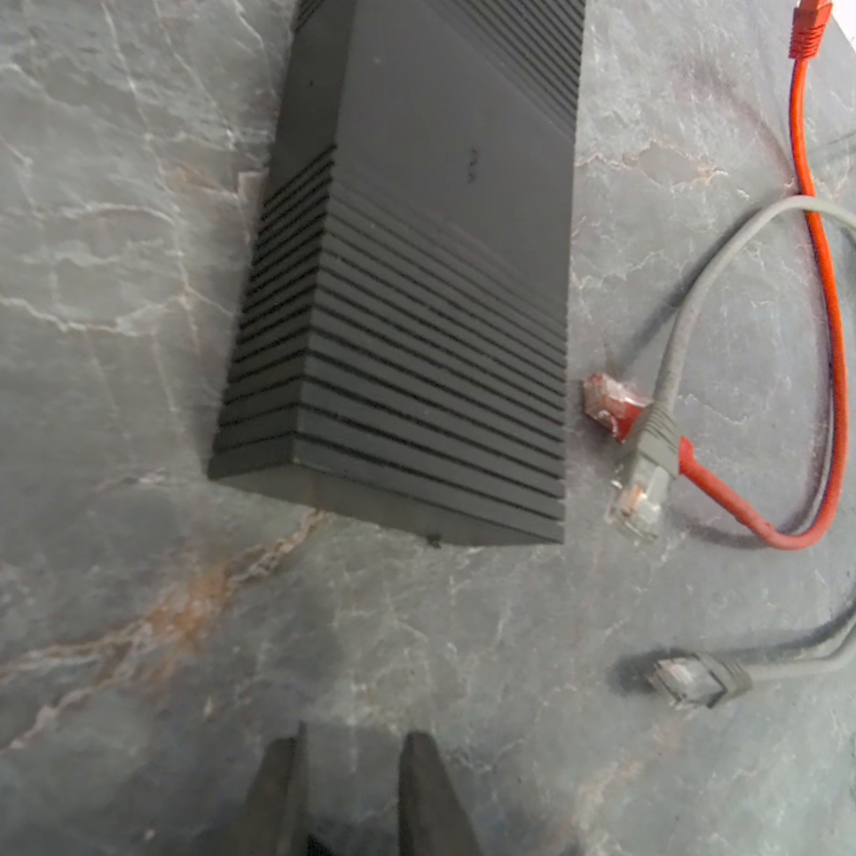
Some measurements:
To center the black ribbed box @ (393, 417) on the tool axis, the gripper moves 1 centimetre right and 5 centimetres up.
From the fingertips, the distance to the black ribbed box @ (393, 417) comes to 5 centimetres.
